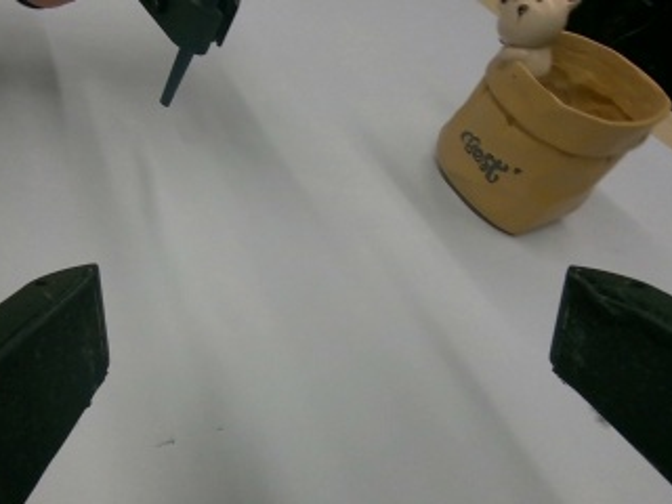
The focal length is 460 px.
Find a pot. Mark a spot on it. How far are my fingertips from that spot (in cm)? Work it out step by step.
Where the fingertips would meet: pixel (322, 278), depth ≈ 11.2 cm
Pot: pixel (542, 148), depth ≈ 20.7 cm
Forward = object depth - fingertip depth = 20.7 - 11.2 = 9.5 cm
Right of the fingertips ≈ 10.8 cm
Down from the fingertips ≈ -5.4 cm
Total distance = √(forward² + right² + down²) = √(9.5² + 10.8² + (-5.4)²) = 15.4 cm
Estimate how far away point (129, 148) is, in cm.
24.9
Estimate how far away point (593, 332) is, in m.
0.08
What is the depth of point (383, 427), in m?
0.17
